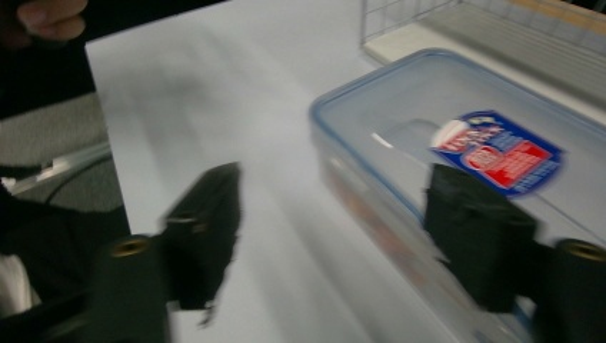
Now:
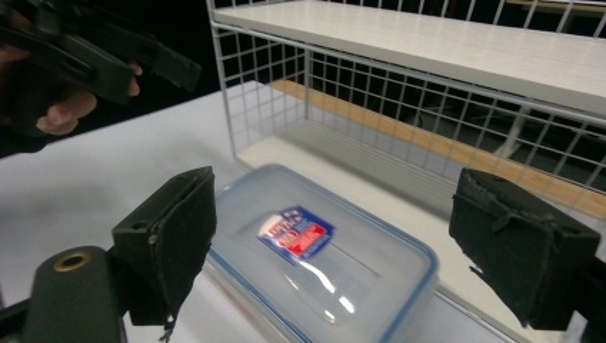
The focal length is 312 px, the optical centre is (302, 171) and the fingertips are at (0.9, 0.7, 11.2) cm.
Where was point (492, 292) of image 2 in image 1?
out of view
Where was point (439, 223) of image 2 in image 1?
out of view
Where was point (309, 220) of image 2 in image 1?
[515, 135]
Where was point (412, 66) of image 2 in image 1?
out of view
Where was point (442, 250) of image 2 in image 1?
out of view
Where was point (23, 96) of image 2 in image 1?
out of view
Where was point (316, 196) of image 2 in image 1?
[519, 99]
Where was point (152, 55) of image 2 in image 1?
out of view
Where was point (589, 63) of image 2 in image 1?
out of view
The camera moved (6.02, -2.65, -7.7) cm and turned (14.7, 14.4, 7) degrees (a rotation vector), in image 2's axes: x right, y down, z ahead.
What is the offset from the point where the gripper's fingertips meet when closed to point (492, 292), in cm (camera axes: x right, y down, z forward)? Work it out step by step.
Same point in image 1: out of view, so can't triangulate
Depth ≈ 27.0 cm
Right of the camera ≈ 16.6 cm
Down from the camera ≈ 10.6 cm
Offset = (right, down, depth) − fingertips = (16.6, 10.6, 27.0) − (0.9, 0.7, 11.2) = (15.7, 9.9, 15.8) cm
Would closing now pinch that exact spot? no
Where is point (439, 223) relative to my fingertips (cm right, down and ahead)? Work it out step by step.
Same point in image 1: out of view, so can't triangulate
Depth ≈ 33.4 cm
Right of the camera ≈ 14.8 cm
Down from the camera ≈ 5.7 cm
Offset = (right, down, depth) − fingertips = (14.8, 5.7, 33.4) − (0.9, 0.7, 11.2) = (13.9, 5.0, 22.2) cm
Would closing now pinch that exact spot? no
